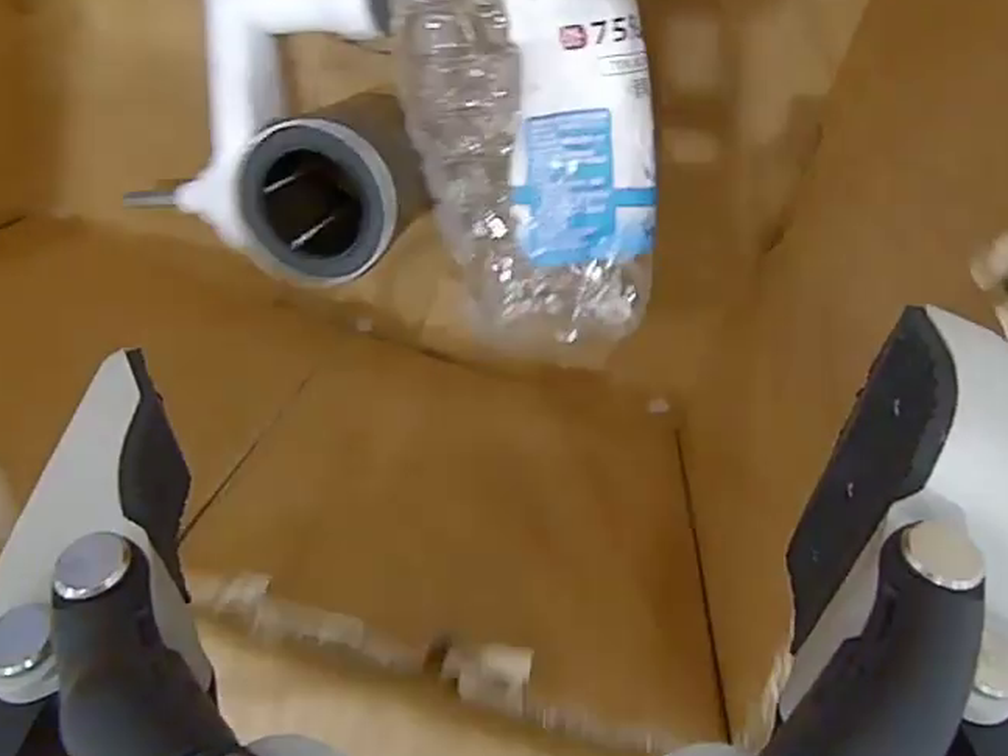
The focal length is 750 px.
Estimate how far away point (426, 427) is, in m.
0.260
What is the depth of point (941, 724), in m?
0.067
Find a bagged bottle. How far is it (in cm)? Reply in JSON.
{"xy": [513, 0], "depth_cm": 21.2}
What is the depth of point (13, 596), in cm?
8.7
